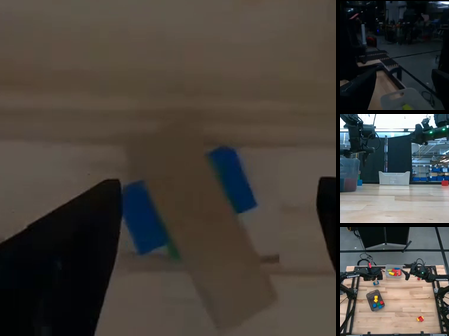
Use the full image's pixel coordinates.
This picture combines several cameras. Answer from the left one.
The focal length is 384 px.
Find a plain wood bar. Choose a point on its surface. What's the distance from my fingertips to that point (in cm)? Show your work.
Where the fingertips would meet: pixel (223, 193), depth: about 11.0 cm
Plain wood bar: pixel (203, 223), depth: about 14.2 cm
Ahead = object depth - fingertip depth = 14.2 - 11.0 = 3.2 cm
Right of the fingertips: about -0.4 cm
Down from the fingertips: about 1.6 cm
Straight-line distance = sqrt(ahead^2 + right^2 + down^2) = sqrt(3.2^2 + (-0.4)^2 + 1.6^2) = 3.6 cm
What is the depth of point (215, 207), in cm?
14.2
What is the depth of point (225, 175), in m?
0.178
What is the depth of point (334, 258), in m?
0.095
